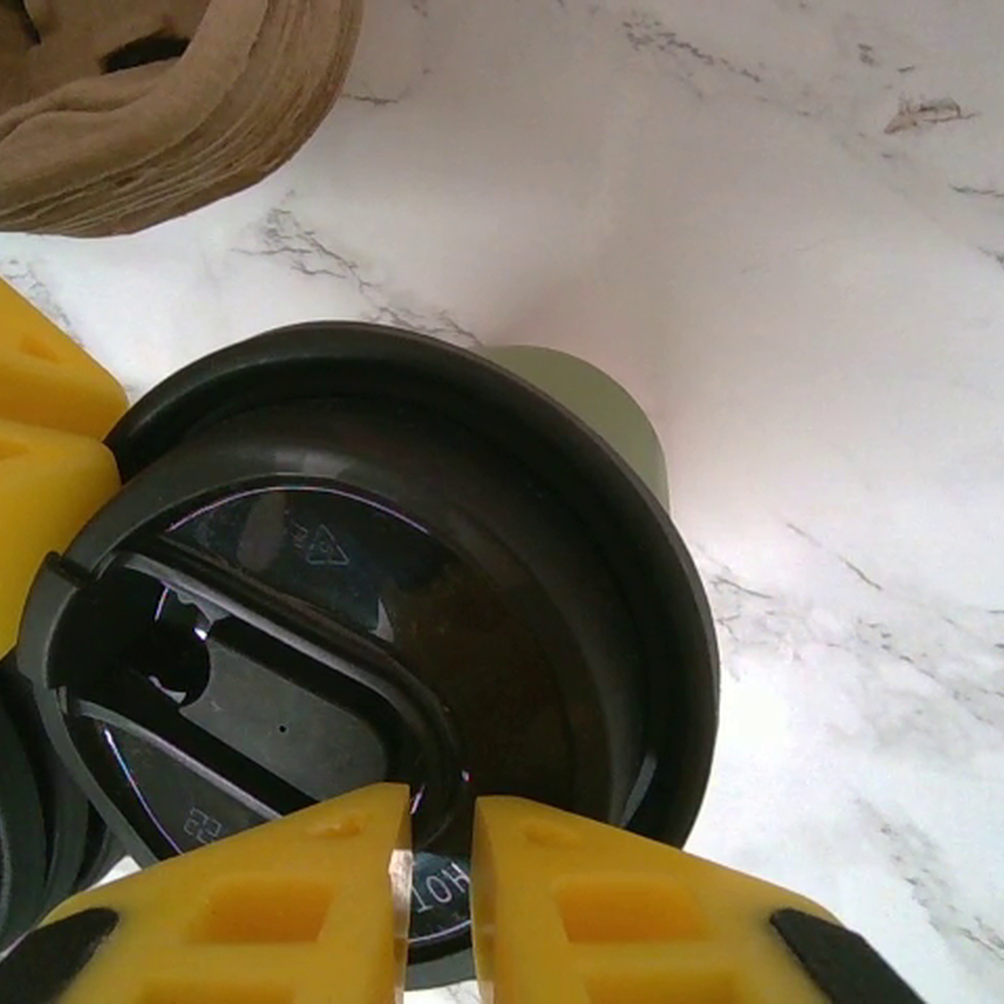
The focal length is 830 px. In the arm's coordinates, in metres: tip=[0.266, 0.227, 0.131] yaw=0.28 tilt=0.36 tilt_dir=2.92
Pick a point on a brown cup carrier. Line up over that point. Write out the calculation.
Brown cup carrier: at (40, 116)
Where the gripper would land: (448, 826)
Offset right in the picture ≈ -0.085 m
Offset up in the picture ≈ 0.087 m
Picture right, in the arm's axes = (cos(yaw), sin(yaw)) = (cos(0.28), sin(0.28)) = (0.961, 0.276)
Picture up, in the arm's axes = (-sin(yaw), cos(yaw)) = (-0.276, 0.961)
Move = offset right × picture right + offset up × picture up = -0.085 × (0.961, 0.276) + 0.087 × (-0.276, 0.961) = (-0.106, 0.060) m
Goal = tip + move = (0.266, 0.227) + (-0.106, 0.060) = (0.160, 0.287) m
Length of the move = √((-0.106)² + 0.060²) = 0.122 m
Lined up before moving (within 0.02 m)? 0.122 ≥ 0.02, so no
